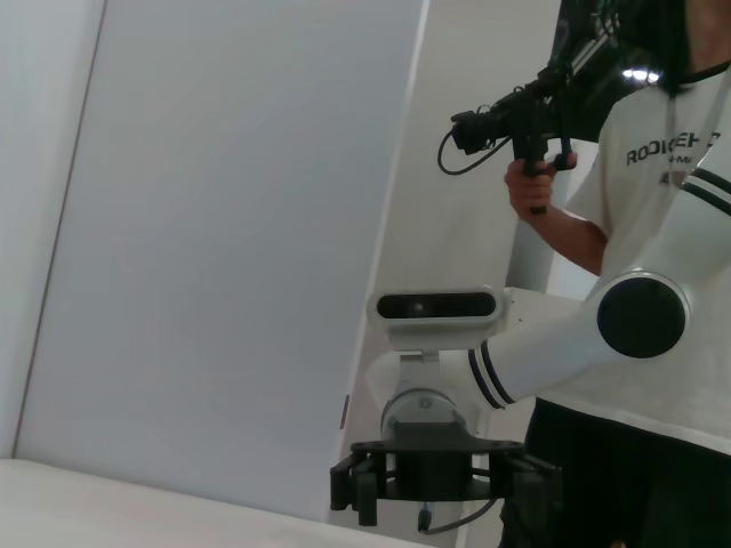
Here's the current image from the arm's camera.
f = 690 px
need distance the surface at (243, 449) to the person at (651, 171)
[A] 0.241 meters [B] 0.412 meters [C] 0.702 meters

[C] 0.702 meters

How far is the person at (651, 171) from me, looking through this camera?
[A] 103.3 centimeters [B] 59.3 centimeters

[A] 103.3 centimeters

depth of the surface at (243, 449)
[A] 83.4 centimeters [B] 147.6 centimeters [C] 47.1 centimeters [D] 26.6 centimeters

[A] 83.4 centimeters

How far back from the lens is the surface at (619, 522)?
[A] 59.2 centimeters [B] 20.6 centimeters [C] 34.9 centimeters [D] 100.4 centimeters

[D] 100.4 centimeters

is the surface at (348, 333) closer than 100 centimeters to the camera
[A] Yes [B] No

[A] Yes

